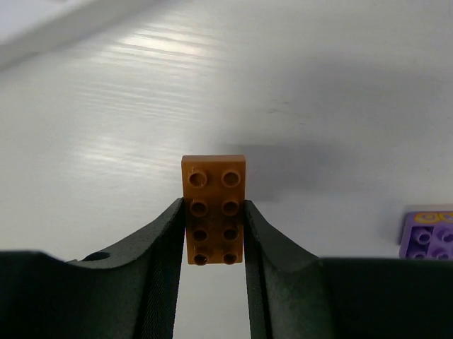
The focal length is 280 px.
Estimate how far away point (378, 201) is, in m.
0.194
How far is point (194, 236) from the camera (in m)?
0.140
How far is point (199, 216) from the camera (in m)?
0.138
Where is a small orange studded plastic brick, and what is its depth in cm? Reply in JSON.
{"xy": [213, 178], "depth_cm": 13.2}
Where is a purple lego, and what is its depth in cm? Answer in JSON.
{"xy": [427, 239], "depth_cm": 18.2}
